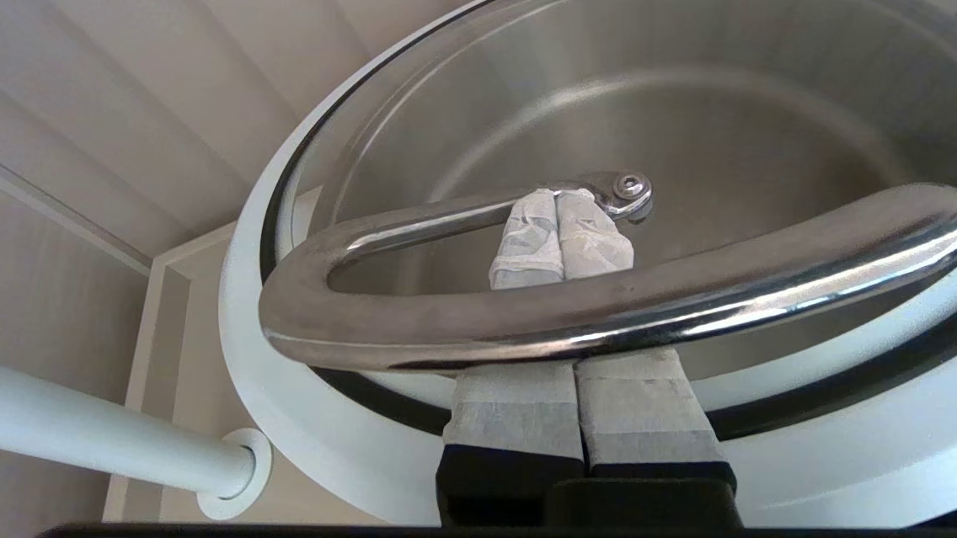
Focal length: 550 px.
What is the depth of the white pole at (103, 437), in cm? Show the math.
True size ≈ 3.3 cm
Opposite edges: (94, 468), (115, 404)
Size in the image = √((115 - 94)² + (468 - 404)²) = 67 px
Distance from the camera = focal length × true size / size in the image = 550 × 3.3 / 67 = 27.1 cm
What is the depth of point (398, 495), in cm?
12.5
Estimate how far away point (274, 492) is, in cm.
34.8
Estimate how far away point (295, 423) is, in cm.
14.9
